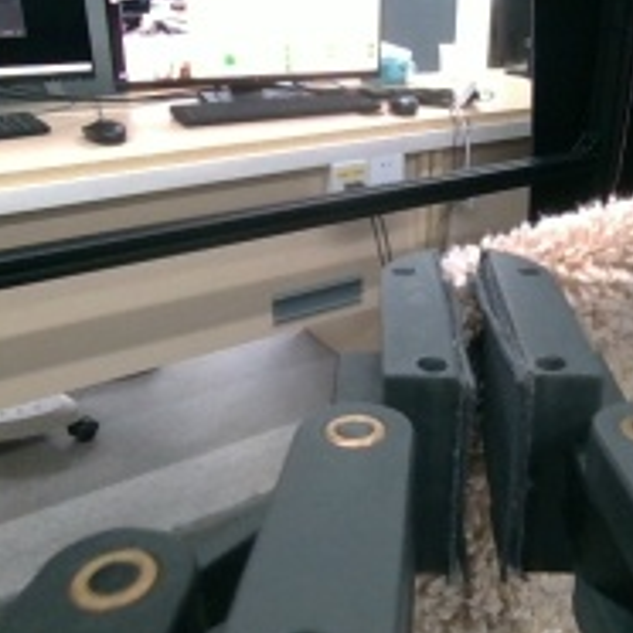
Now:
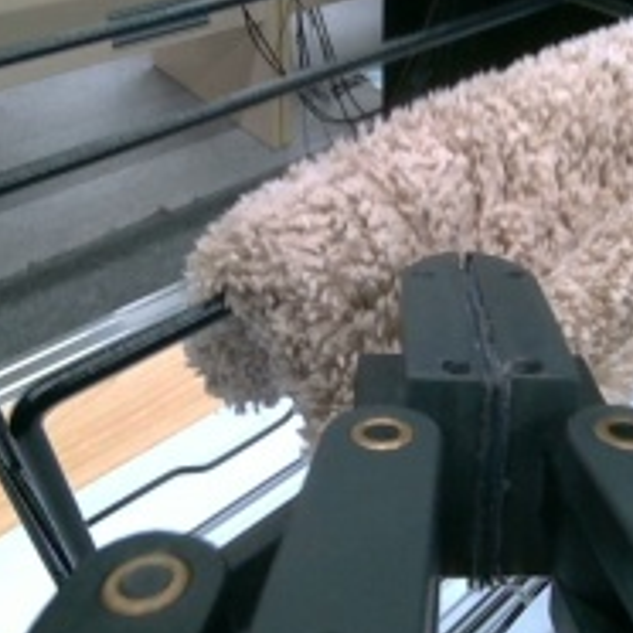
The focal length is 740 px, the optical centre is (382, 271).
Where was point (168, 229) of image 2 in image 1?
hidden
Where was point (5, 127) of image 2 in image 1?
[168, 384]
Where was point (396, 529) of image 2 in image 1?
on the gripper
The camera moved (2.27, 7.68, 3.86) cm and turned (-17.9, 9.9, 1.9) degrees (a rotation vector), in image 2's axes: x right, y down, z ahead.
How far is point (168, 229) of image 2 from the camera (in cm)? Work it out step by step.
Same point in image 1: hidden, so can't triangulate
Depth: about 149.5 cm
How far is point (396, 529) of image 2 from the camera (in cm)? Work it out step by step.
Same point in image 1: it moves with the camera, so can't triangulate
Depth: about 5.6 cm
